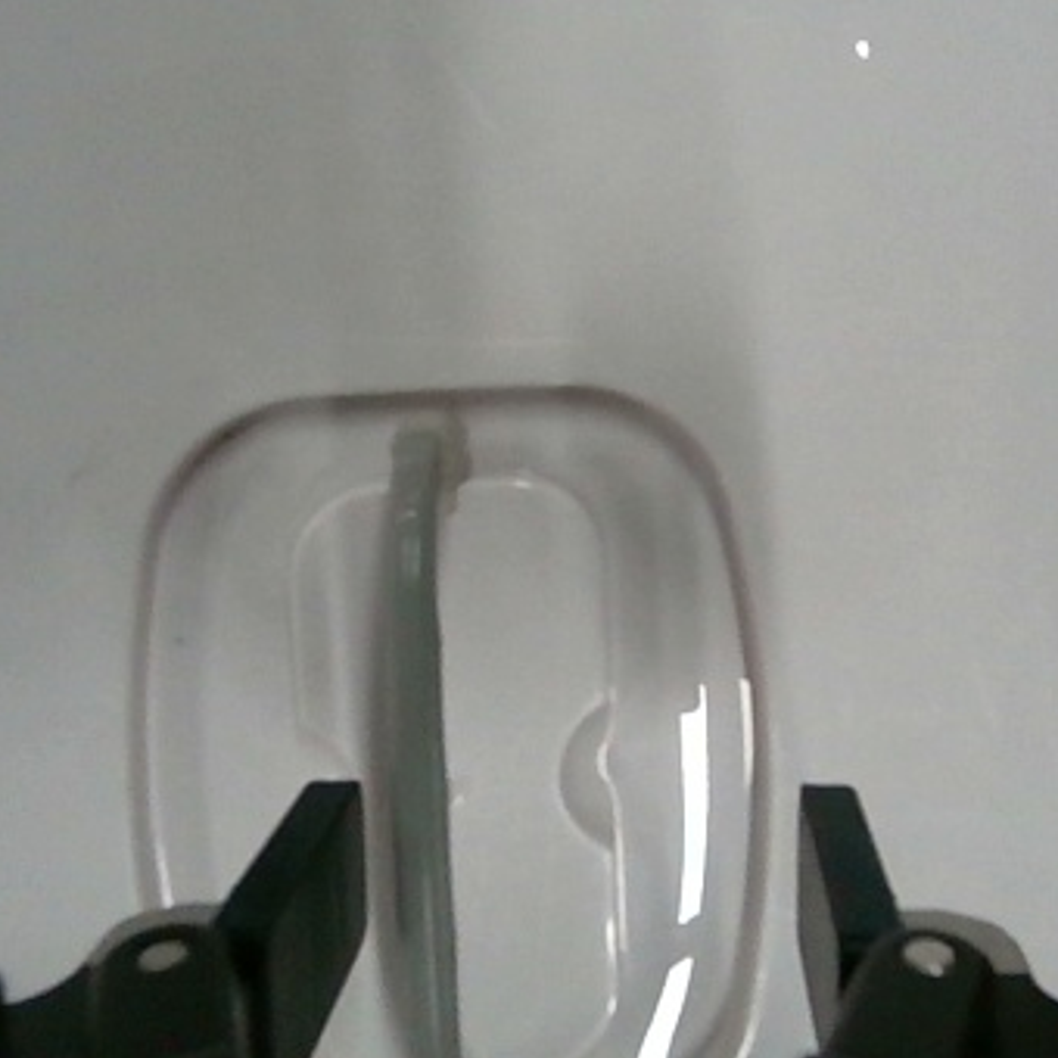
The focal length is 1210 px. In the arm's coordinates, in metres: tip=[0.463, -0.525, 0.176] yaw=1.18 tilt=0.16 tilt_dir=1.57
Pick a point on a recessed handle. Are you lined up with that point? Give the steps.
Recessed handle: at (421, 729)
Spot straight below the gripper: (564, 817)
Error right in the picture ≈ -0.021 m
Error up in the picture ≈ 0.015 m
Picture right, in the arm's axes = (cos(yaw), sin(yaw)) = (cos(1.18), sin(1.18)) = (0.381, 0.925)
Picture up, in the arm's axes = (-sin(yaw), cos(yaw)) = (-0.925, 0.381)
Move = error right × picture right + error up × picture up = -0.021 × (0.381, 0.925) + 0.015 × (-0.925, 0.381) = (-0.022, -0.014) m
Target = tip + move = (0.463, -0.525) + (-0.022, -0.014) = (0.441, -0.539) m
Distance to move = √((-0.022)² + (-0.014)²) = 0.026 m
Lined up (within 0.02 m)? 0.026 ≥ 0.02, so no
